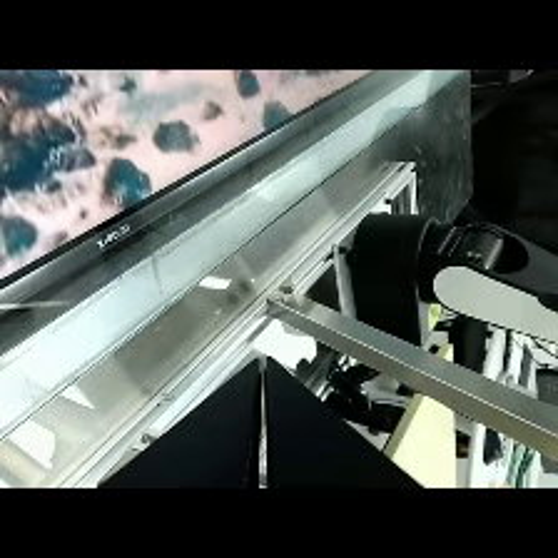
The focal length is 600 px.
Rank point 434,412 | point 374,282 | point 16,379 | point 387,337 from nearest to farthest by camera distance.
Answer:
point 16,379
point 387,337
point 374,282
point 434,412

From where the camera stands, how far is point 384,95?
69.4cm

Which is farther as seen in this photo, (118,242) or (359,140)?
(359,140)

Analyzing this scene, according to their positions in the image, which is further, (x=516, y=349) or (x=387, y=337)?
(x=516, y=349)

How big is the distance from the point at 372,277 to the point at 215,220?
21.9cm

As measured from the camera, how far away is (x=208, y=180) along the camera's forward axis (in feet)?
1.515

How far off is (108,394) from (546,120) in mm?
1429

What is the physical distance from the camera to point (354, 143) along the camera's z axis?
0.641 m

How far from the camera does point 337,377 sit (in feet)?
2.061

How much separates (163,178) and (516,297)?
325 mm

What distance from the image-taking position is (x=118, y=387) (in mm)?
388

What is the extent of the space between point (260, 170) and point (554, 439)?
11.97 inches

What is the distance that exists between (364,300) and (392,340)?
0.647 feet

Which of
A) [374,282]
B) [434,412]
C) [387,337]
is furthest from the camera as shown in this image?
[434,412]

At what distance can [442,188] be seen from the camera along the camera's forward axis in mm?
939

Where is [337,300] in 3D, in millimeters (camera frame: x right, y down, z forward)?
(79, 12, 608)

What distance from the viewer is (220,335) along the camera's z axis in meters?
0.467

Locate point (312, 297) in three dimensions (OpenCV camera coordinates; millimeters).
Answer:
(50, 9, 571)

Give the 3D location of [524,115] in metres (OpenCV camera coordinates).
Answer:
(0.661, -0.432, 1.495)

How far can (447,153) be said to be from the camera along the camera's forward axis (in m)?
0.936

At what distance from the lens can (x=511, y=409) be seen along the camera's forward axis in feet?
1.147

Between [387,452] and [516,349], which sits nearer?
[387,452]

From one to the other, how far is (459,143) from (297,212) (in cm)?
55.1
